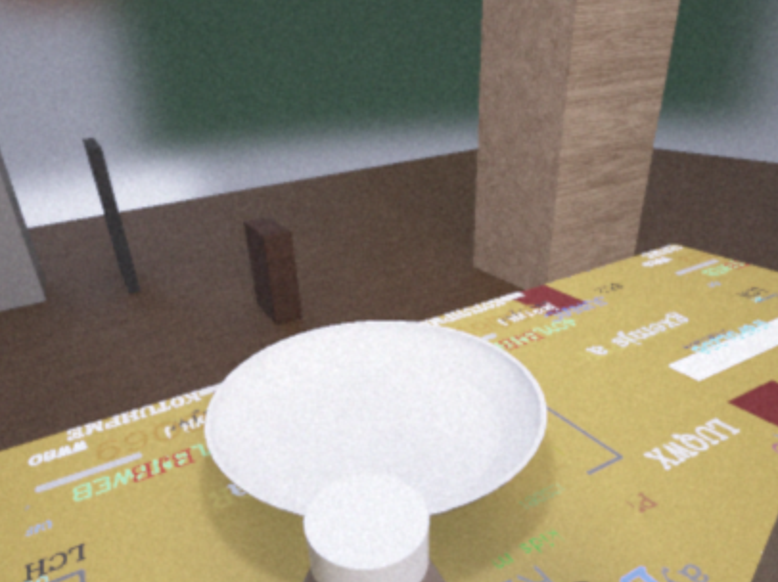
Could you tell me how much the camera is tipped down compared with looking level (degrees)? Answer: 23
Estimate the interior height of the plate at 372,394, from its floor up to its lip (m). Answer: 0.021
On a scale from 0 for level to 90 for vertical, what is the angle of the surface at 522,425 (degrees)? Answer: 40
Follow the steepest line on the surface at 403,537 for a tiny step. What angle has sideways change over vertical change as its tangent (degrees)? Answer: 90
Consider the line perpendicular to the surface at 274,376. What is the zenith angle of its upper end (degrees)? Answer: 37
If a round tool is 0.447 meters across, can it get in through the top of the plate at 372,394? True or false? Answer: False
